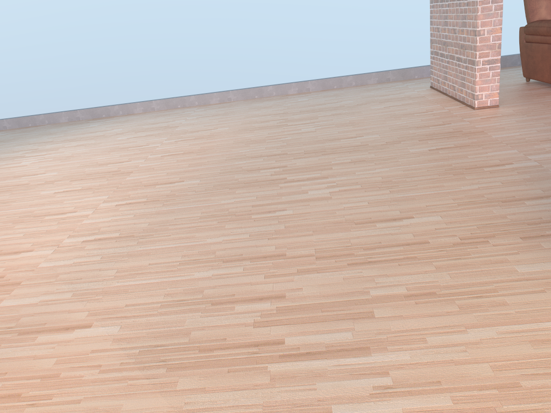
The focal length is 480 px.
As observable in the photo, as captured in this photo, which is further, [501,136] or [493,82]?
[493,82]

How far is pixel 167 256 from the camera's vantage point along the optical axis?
7.23 ft

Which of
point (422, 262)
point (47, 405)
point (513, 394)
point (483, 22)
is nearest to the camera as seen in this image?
point (513, 394)

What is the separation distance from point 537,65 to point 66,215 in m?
4.48

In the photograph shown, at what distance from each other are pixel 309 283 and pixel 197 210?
109 cm

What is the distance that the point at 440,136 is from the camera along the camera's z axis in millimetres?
3500

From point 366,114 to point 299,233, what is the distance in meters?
2.62

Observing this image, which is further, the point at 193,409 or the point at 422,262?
the point at 422,262

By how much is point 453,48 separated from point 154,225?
345 centimetres

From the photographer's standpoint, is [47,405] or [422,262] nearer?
[47,405]

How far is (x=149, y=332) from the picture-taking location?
1.65 meters

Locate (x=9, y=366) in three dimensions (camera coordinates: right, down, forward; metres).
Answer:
(-0.88, 0.53, 1.57)

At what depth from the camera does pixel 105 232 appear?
257cm

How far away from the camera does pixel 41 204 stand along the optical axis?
3196mm

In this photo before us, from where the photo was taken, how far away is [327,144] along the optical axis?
3.68 metres

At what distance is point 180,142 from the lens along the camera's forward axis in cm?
444

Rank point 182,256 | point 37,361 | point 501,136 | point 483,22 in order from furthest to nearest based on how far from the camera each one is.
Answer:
point 483,22
point 501,136
point 182,256
point 37,361

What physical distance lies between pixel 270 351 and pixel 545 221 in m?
1.36

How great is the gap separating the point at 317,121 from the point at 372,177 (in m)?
1.81

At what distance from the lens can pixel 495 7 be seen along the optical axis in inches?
151

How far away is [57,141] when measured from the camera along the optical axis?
5.26 m

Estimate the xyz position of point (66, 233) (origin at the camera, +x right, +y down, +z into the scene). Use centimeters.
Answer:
(-116, 15, 264)

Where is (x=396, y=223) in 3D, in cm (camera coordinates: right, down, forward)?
(56, 8, 221)
